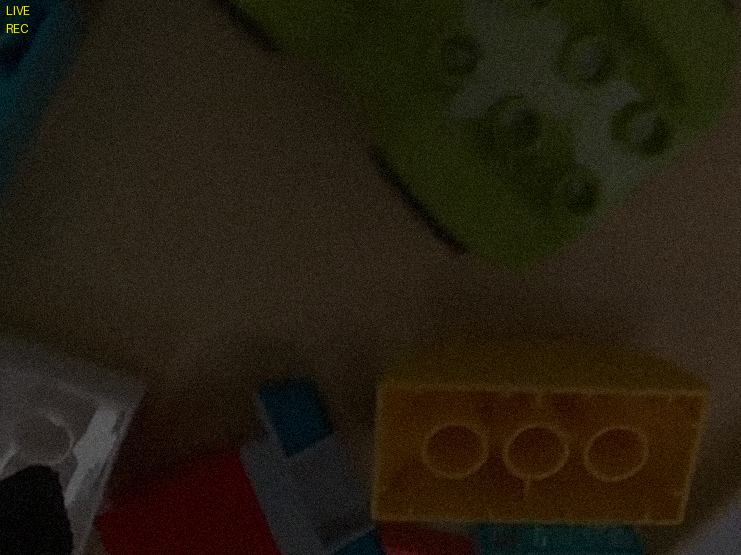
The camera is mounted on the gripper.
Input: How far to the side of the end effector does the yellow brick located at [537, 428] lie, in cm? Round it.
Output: right: 3
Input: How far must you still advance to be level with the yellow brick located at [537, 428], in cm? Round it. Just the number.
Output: 5
